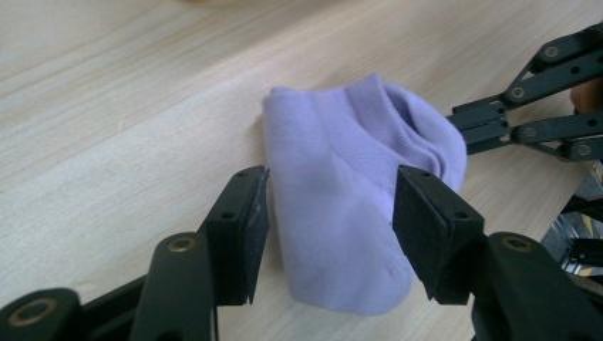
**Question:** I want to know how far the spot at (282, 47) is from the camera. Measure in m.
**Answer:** about 0.161 meters

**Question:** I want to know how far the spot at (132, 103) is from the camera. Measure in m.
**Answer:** about 0.131 meters

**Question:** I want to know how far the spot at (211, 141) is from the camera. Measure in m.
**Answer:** about 0.141 meters

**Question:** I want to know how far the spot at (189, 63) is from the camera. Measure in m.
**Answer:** about 0.142 meters

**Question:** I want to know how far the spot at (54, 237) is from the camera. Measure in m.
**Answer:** about 0.115 meters

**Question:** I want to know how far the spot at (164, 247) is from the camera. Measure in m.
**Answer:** about 0.066 meters

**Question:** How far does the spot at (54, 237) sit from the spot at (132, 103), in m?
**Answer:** about 0.060 meters

